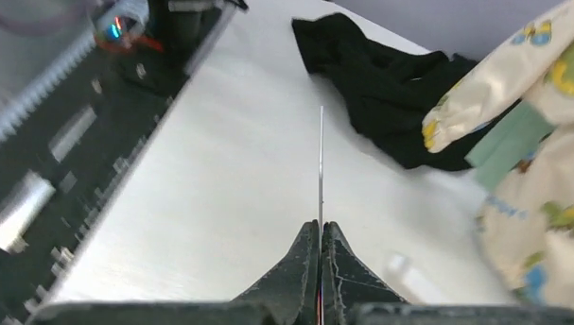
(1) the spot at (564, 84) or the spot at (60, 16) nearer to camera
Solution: The closer one is the spot at (564, 84).
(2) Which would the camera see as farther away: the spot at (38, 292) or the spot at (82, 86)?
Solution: The spot at (82, 86) lies farther out.
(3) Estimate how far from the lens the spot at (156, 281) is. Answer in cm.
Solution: It's about 38.6cm away.
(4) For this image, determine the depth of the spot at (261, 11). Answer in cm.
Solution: Around 67.4cm.
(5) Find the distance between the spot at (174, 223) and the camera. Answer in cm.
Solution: Looks like 42.3cm.
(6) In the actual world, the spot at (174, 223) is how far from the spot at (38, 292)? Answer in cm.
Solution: Somewhere around 12.5cm.
